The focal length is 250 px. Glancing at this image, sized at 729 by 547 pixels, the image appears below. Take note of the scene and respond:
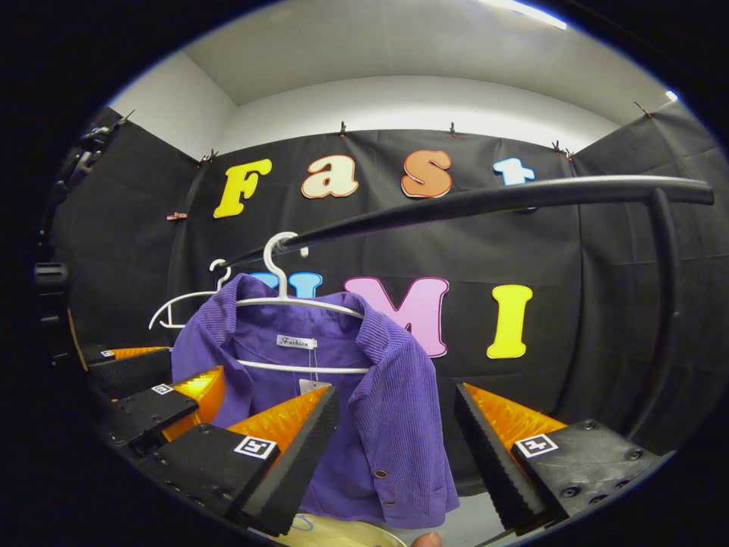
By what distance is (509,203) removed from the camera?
4.66 inches

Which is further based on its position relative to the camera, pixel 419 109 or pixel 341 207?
pixel 419 109

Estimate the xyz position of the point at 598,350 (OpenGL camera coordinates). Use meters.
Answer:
(0.821, -0.314, -0.519)

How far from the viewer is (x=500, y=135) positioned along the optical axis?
0.88 metres

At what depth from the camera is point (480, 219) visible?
771mm

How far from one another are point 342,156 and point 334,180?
0.15 metres

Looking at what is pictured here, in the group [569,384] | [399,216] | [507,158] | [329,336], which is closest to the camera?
[399,216]

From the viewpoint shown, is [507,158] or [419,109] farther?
[419,109]

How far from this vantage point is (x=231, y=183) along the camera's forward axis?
95.5 cm

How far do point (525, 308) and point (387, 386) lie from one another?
669 millimetres

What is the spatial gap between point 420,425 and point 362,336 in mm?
168

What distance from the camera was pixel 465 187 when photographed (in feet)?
2.63

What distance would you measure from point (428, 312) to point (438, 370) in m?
0.22

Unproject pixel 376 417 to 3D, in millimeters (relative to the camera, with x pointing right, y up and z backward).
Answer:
(8, -204, -256)

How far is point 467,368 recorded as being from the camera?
68.4 cm

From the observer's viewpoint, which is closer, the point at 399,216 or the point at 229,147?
the point at 399,216

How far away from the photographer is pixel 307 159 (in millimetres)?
928

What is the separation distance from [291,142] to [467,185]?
0.83m

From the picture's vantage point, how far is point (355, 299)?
11.38 inches

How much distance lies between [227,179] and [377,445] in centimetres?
125.4

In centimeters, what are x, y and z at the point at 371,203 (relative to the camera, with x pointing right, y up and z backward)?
(2.1, 28.2, -83.9)

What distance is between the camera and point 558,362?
2.052 feet

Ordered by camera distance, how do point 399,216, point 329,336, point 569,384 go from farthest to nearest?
point 569,384
point 329,336
point 399,216
